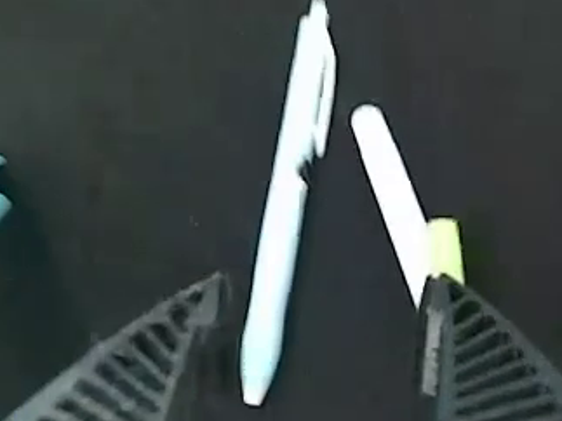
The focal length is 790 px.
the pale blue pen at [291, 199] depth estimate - 258 millimeters
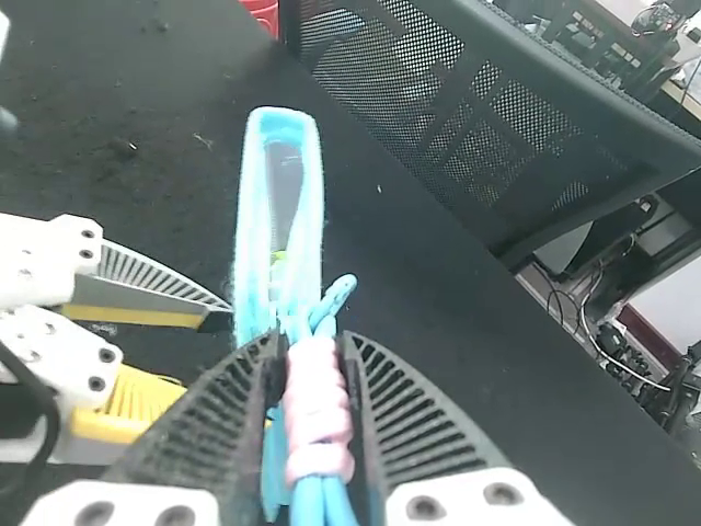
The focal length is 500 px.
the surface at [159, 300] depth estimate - 202 millimeters
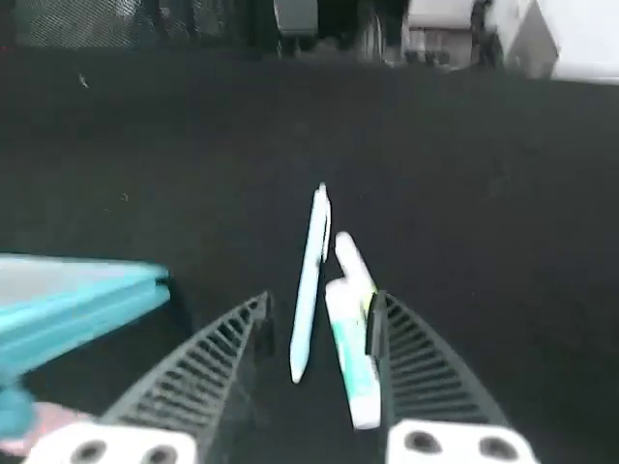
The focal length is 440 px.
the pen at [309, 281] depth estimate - 282 millimeters
